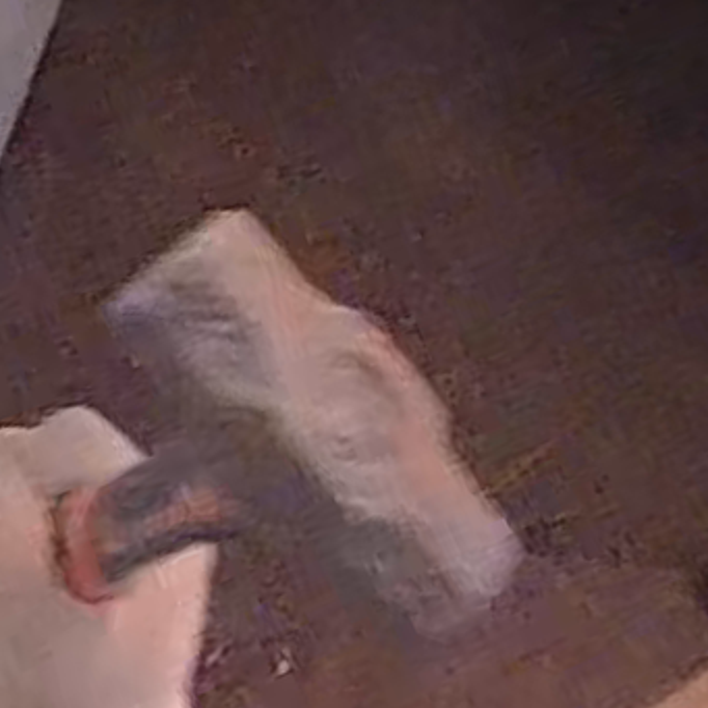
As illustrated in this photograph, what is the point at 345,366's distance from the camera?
30.7 cm

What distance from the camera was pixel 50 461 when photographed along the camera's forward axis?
42.0 cm

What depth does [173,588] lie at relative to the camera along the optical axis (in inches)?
17.13

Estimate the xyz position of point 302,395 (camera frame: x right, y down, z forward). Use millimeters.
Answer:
(-11, 9, 297)

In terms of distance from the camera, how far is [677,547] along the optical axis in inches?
43.50

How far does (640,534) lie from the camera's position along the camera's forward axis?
3.636 feet

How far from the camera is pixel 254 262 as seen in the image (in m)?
0.30

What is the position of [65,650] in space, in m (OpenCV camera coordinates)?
(-0.088, 0.089, 0.421)

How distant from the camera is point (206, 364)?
0.29m

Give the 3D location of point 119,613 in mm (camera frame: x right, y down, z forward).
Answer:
(-71, 78, 417)

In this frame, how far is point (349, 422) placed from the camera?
0.30 metres

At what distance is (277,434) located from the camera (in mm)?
295
